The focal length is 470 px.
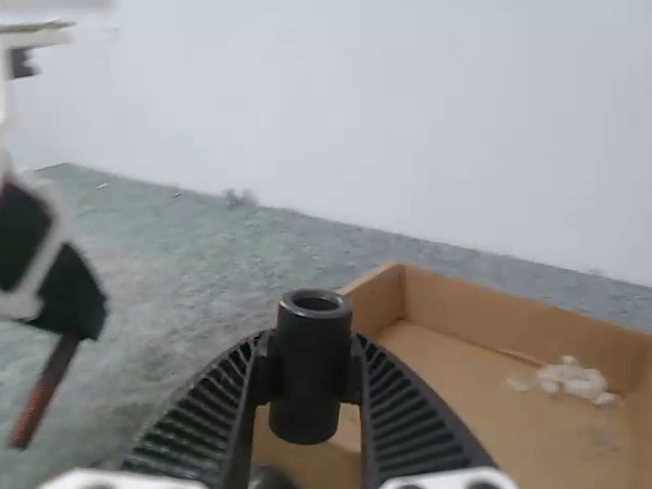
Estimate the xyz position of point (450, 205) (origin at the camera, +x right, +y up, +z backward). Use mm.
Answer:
(137, 43, -516)

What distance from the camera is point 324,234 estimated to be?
0.52 meters

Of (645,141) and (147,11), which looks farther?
(147,11)

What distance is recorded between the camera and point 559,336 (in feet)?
0.98

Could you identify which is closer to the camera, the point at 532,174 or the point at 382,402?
the point at 382,402

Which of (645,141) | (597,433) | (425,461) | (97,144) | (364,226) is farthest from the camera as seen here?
(97,144)

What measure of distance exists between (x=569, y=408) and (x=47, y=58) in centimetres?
79.3

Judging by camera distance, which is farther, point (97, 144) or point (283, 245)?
point (97, 144)

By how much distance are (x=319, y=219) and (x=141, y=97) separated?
1.014 ft

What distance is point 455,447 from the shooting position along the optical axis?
0.08m

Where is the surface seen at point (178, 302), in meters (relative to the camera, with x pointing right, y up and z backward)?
(-0.110, -0.044, -0.356)

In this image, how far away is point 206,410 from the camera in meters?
0.09

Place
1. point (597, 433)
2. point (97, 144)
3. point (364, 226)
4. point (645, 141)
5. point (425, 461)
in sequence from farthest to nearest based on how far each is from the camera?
point (97, 144)
point (364, 226)
point (645, 141)
point (597, 433)
point (425, 461)

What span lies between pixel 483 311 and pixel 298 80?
1.105ft

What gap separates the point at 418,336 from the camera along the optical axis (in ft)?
1.10

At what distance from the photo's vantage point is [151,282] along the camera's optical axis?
38.6cm

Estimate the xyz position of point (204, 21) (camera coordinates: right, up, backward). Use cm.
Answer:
(-14.2, 26.3, -55.9)

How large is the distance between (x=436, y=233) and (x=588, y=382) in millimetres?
270

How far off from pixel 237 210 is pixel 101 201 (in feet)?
0.57

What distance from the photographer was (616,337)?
282 mm

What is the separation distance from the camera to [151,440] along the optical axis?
8.5 centimetres

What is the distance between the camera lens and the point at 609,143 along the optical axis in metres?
0.43

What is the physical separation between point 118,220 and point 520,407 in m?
0.45
